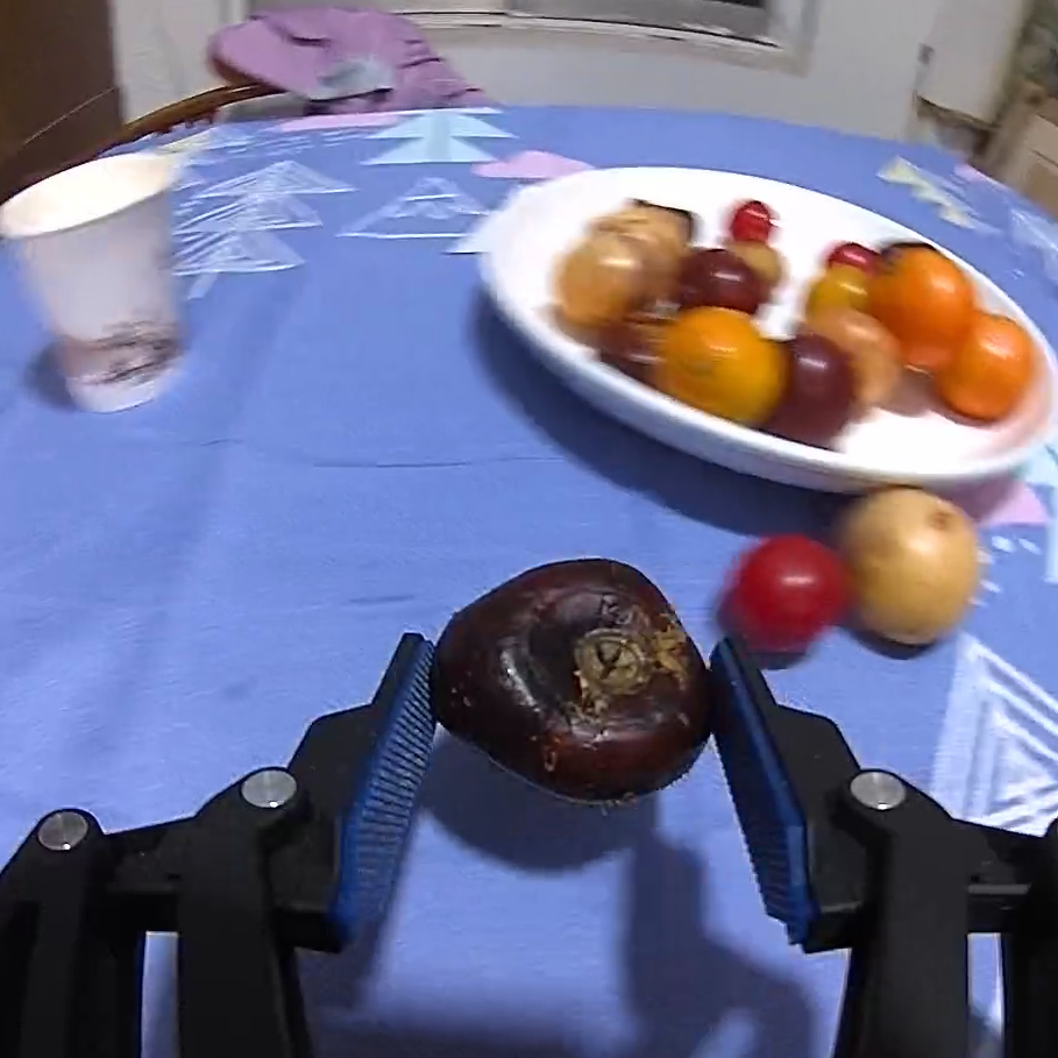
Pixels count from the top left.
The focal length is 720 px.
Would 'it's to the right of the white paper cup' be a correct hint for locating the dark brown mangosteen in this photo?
yes
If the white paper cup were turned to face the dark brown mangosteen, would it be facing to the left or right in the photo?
right
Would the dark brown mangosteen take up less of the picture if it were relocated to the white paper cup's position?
yes
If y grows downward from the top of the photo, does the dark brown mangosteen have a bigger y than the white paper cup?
yes
